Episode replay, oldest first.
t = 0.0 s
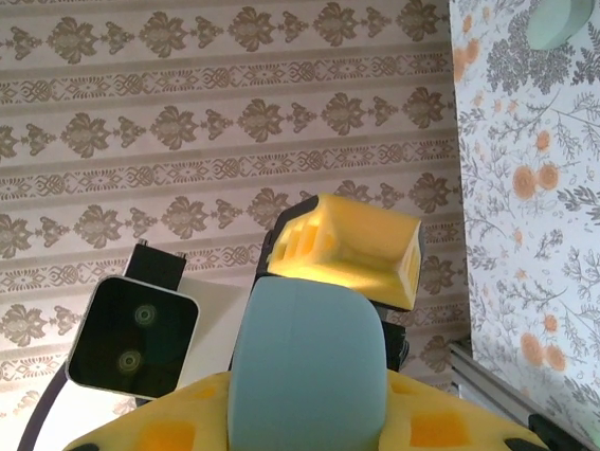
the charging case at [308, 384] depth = 6.3 cm
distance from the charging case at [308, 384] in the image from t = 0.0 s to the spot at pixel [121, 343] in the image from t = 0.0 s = 12.1 cm
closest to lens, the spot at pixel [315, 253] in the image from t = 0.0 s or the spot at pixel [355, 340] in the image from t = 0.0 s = The spot at pixel [355, 340] in the image from t = 0.0 s
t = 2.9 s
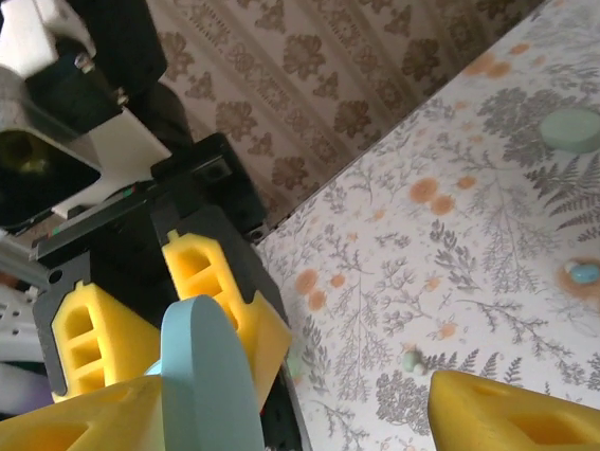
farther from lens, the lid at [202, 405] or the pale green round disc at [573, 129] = The pale green round disc
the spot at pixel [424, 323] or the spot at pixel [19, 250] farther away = The spot at pixel [19, 250]
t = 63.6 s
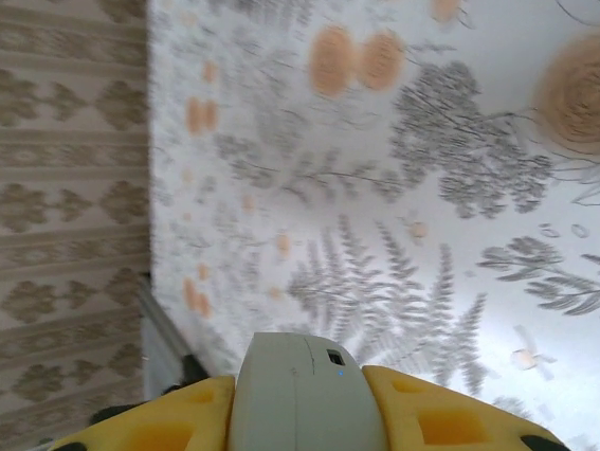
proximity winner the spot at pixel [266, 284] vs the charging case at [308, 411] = The charging case at [308, 411]
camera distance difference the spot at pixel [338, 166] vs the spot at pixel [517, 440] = 19.2 cm
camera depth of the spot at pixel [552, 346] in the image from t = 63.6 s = 16.1 cm
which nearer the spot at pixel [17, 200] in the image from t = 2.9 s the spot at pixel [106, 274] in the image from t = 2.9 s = The spot at pixel [17, 200] in the image from t = 2.9 s
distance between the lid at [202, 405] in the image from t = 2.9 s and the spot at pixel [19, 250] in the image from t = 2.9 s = 63.4 cm
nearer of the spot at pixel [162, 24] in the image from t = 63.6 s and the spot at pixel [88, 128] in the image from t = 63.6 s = The spot at pixel [162, 24] in the image from t = 63.6 s
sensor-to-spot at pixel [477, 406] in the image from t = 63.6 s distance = 7.2 cm
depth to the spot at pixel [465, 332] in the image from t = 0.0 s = 72.5 cm
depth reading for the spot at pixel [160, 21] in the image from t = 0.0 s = 63.5 cm
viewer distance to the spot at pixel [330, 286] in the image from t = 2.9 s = 55.6 cm
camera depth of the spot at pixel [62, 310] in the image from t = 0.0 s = 64.9 cm
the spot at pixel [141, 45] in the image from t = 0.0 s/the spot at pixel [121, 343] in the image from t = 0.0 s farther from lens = The spot at pixel [141, 45] in the image from t = 0.0 s
